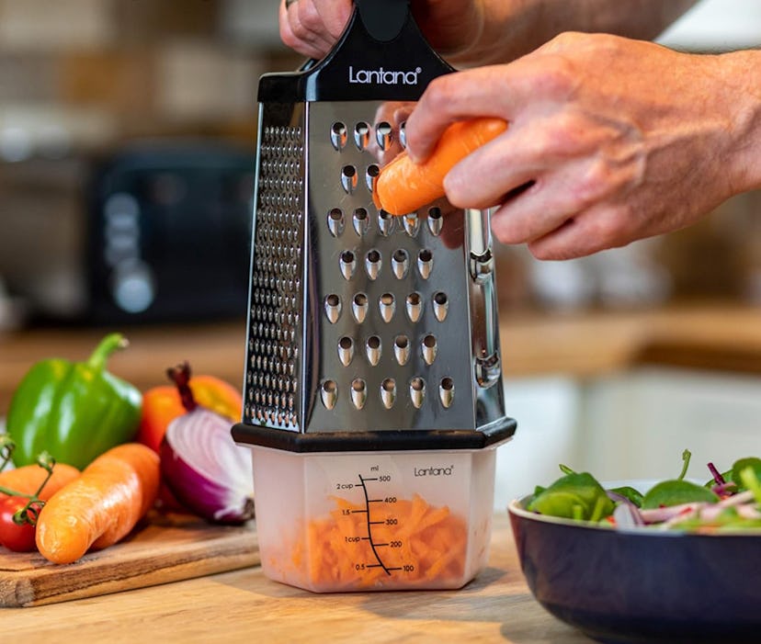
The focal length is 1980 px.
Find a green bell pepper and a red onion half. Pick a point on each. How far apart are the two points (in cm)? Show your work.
Green bell pepper: pixel (73, 409), depth: about 116.3 cm
Red onion half: pixel (208, 468), depth: about 110.7 cm
Difference across the image: about 9.0 cm
Depth difference = 116.3 - 110.7 = 5.6 cm
Distance = sqrt(difference across the image^2 + depth difference^2) = sqrt(9.0^2 + 5.6^2) = 10.6 cm
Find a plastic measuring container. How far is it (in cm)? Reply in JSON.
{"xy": [373, 517], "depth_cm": 100.4}
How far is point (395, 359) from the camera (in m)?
1.004
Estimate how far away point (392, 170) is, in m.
0.976
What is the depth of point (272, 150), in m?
1.030
